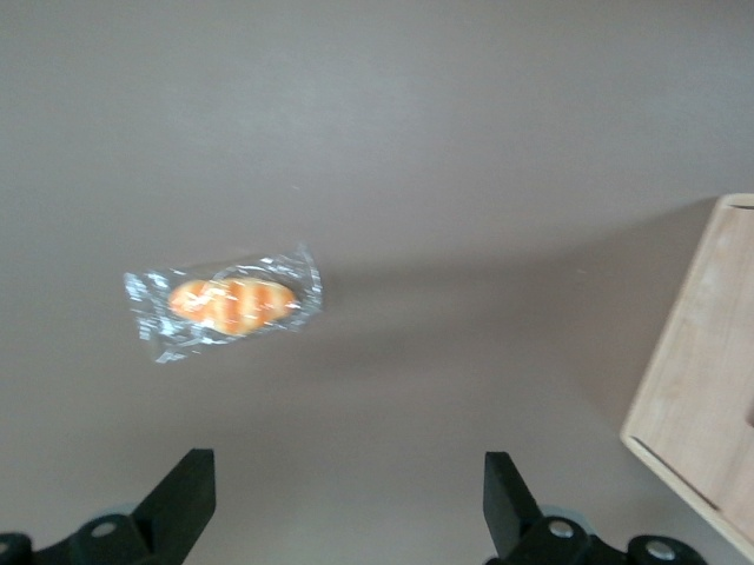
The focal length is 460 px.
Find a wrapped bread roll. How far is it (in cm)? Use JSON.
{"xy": [224, 305], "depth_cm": 48.0}
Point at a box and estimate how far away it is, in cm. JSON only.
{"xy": [702, 378], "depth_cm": 51.0}
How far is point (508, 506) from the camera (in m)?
0.12
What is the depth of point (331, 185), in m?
0.50
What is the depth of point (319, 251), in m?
0.52
